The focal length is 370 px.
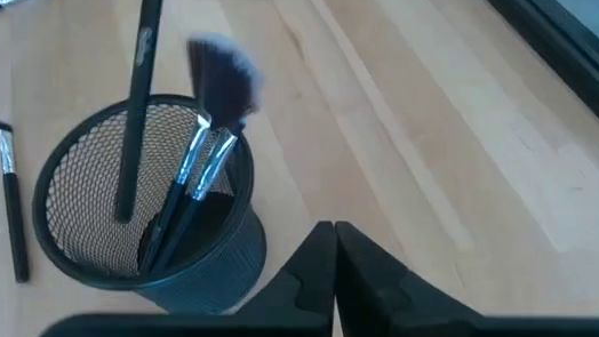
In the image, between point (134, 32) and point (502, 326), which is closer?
point (502, 326)

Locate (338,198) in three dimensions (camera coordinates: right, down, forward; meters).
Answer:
(0.028, 0.021, 0.265)

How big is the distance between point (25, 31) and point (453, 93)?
39.5cm

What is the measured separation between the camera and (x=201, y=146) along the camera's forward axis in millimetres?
175

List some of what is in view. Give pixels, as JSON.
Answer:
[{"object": "black mesh cup", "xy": [148, 210]}]

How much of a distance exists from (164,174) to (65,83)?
19.4 centimetres

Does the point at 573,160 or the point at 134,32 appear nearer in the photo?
the point at 573,160

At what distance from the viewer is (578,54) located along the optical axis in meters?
0.314

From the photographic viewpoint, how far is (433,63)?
331 millimetres

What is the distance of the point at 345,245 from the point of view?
8.7cm

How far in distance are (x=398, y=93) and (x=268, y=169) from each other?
129 millimetres

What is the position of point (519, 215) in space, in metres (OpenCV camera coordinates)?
(0.154, 0.033, 0.257)

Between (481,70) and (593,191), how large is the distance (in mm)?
131

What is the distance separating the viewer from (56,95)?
1.035ft

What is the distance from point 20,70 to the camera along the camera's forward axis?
33.1cm

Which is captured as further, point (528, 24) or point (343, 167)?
point (528, 24)

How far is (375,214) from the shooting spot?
0.258m

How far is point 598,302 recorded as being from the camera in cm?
22.6
